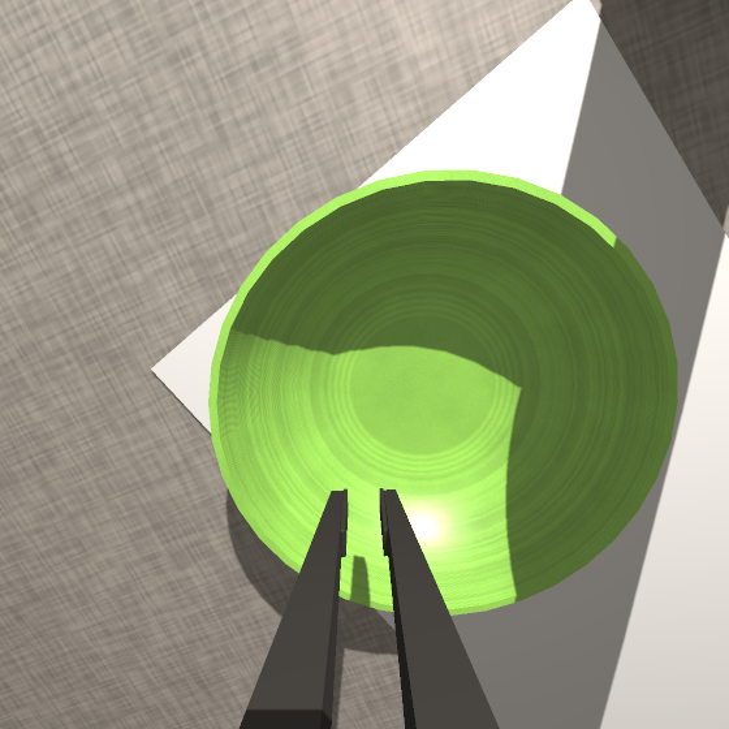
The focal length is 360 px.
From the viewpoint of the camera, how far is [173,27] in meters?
0.149

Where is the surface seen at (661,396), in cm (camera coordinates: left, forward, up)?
(-10.5, 12.8, -1.1)

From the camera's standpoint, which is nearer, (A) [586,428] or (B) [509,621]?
(A) [586,428]

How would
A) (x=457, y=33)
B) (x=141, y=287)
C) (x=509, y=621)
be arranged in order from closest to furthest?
(x=457, y=33) → (x=141, y=287) → (x=509, y=621)

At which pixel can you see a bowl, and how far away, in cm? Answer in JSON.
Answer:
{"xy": [447, 384], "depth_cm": 17.2}

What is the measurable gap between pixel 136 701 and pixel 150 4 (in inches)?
14.32

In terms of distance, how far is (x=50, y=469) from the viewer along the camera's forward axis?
19.1cm

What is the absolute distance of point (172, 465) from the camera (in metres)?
0.189

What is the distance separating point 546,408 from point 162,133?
208mm

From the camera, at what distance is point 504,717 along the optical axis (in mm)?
217

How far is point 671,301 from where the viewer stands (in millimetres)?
166

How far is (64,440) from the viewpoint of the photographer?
0.188m

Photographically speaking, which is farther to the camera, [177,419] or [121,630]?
[121,630]

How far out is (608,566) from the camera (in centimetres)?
19.5

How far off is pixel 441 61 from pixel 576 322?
4.74 inches

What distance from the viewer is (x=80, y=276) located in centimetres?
17.0

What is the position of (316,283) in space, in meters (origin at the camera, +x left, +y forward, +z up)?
(0.019, 0.144, 0.032)

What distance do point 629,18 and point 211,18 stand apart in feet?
0.554
